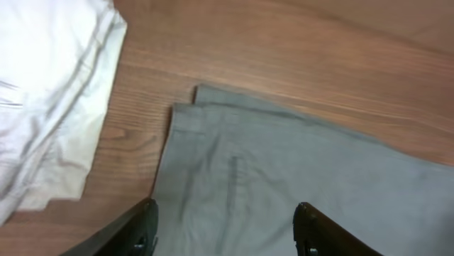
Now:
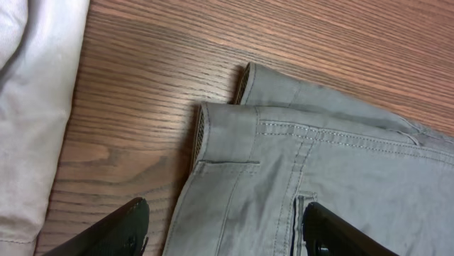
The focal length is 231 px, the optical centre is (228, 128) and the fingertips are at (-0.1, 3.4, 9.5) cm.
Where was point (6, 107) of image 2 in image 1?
[78, 108]
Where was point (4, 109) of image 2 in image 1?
[77, 109]
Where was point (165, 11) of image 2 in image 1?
[155, 61]
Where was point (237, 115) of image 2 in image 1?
[190, 108]
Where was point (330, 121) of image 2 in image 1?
[246, 112]
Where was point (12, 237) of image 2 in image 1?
[76, 173]
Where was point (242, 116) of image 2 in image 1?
[193, 109]
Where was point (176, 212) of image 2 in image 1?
[162, 162]
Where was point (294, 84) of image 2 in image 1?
[224, 93]
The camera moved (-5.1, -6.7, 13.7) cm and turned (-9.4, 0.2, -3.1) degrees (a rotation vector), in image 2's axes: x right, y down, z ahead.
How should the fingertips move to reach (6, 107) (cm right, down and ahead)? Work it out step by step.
Same point in image 1: (78, 108)
Lens distortion: small
With the camera's turn undone = (78, 108) rotated by (9.4, -0.2, 3.1) degrees = (75, 60)
Shift in x = 75 − 6 = 69 px
Pixels from centre = 75 − 228 = -153 px
Depth = (focal length × move right − pixels from centre × move ahead) ÷ shift = (231 × (-5.1) − (-153) × 13.7) ÷ 69 = (-1178.1 − (-2096.1)) ÷ 69 = 918 ÷ 69 = 13.3 cm
Right of the camera ≈ -13.0 cm
Down from the camera ≈ -1.2 cm
Offset = (right, down, depth) − fingertips = (-13.0, -1.2, 13.3) − (-0.1, 3.4, 9.5) = (-12.9, -4.6, 3.8) cm
Between the fingers? no
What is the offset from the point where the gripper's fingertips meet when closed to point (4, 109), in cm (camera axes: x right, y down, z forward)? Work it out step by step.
Same point in image 1: (77, 109)
Lens distortion: small
With the camera's turn undone = (77, 109) rotated by (9.4, -0.2, 3.1) degrees = (74, 61)
Shift in x = 74 − 4 = 70 px
Pixels from centre = 74 − 228 = -154 px
Depth = (focal length × move right − pixels from centre × move ahead) ÷ shift = (231 × (-5.1) − (-154) × 13.7) ÷ 70 = (-1178.1 − (-2109.8)) ÷ 70 = 931.7 ÷ 70 = 13.3 cm
Right of the camera = (x − centre x) × depth ÷ focal length = (4 − 228) × 13.3 ÷ 231 = -12.9 cm
Down from the camera = (y − centre y) × depth ÷ focal length = (109 − 128) × 13.3 ÷ 231 = -1.1 cm
Offset = (right, down, depth) − fingertips = (-12.9, -1.1, 13.3) − (-0.1, 3.4, 9.5) = (-12.8, -4.5, 3.8) cm
Between the fingers? no
